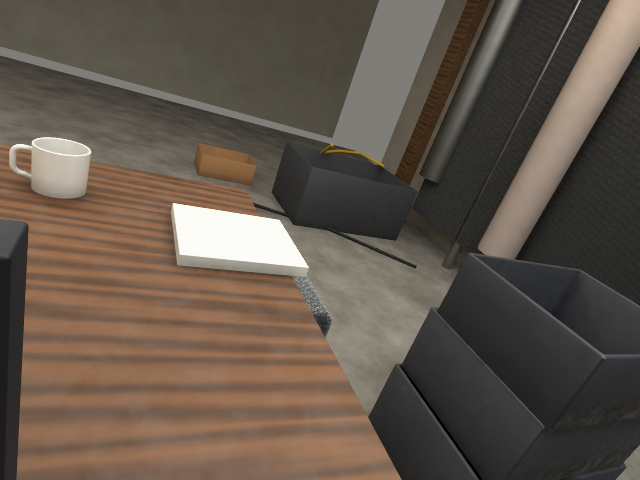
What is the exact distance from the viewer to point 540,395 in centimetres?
101.8

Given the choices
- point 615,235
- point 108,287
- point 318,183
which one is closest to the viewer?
point 108,287

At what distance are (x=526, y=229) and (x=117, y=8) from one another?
6426mm

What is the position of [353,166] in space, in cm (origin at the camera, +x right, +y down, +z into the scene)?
(33.1, -72.7, 395.2)

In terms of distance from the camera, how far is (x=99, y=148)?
11.000 feet

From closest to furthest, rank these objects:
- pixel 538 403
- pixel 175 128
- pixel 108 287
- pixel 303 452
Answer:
pixel 303 452 < pixel 108 287 < pixel 538 403 < pixel 175 128

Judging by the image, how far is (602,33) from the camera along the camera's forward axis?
2.27 meters

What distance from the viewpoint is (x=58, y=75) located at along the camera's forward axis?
524.8cm

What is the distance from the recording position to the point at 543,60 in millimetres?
2875

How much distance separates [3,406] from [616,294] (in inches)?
68.57

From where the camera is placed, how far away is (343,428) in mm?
515

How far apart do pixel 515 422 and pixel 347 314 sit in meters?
1.26

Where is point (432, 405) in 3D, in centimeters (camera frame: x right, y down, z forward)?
(37.6, 55.3, 133.5)

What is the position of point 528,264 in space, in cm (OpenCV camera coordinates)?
(73.4, 8.6, 140.8)

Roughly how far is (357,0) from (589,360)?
25.006 ft

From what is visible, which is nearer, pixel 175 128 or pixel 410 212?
pixel 410 212

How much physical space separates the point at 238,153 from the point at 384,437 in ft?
10.11

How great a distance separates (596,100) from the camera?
2.35 metres

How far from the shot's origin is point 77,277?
1.998 ft

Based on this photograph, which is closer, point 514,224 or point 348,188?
point 514,224

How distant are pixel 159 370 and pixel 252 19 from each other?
23.893 ft

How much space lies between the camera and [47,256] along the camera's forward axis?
0.63m

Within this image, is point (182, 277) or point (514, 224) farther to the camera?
point (514, 224)
